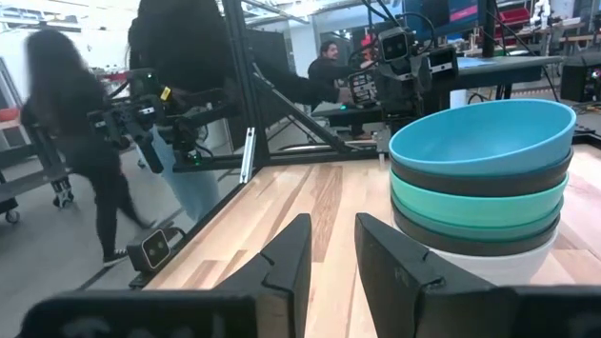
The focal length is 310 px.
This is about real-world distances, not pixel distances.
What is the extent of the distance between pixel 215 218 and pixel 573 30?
6.761 meters

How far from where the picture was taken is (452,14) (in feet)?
3.099

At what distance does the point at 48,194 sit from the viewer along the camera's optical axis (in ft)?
12.368

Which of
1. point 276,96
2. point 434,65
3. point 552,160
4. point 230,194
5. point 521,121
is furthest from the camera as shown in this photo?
point 276,96

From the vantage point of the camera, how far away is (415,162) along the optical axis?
258 millimetres

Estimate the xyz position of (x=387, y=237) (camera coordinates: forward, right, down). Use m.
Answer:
(0.084, 0.024, 0.019)

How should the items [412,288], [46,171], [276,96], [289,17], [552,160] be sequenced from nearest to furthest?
1. [412,288]
2. [552,160]
3. [276,96]
4. [46,171]
5. [289,17]

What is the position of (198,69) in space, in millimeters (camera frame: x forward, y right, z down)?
(843, -276, -269)

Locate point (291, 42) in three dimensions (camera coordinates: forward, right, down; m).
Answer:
(4.892, -0.133, -1.996)

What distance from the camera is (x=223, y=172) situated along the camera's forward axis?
2.987 feet

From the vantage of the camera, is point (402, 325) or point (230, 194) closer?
point (402, 325)

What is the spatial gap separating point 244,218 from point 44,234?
3121mm

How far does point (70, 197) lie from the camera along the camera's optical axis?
338.0 cm

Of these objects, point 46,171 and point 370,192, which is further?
point 46,171

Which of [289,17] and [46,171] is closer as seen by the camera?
[46,171]

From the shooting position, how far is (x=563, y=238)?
0.369 metres

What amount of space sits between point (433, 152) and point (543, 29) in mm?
7072

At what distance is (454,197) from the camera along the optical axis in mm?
242

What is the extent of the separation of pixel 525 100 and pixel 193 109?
0.777 meters

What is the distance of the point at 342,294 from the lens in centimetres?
34.1

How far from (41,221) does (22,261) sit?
86.1 cm

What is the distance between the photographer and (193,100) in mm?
864

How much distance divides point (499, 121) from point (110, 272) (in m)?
2.323
